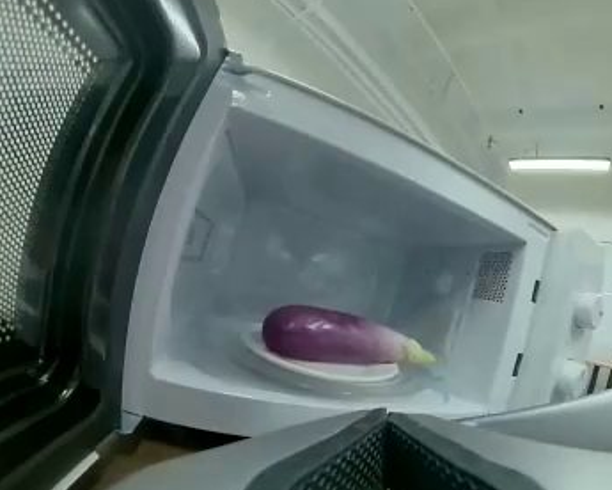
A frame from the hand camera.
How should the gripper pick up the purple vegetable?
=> Gently, around the middle of its body.
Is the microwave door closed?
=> No, it's open.
Is the separation between the spot at x=520, y=107 and the camera under 500 cm? Yes or no?
=> Yes
Please estimate how far the white plate at x=300, y=368 lies from the eggplant at x=330, y=338. A rough figure will do.
=> 4 cm
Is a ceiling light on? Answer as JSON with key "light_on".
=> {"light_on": true}
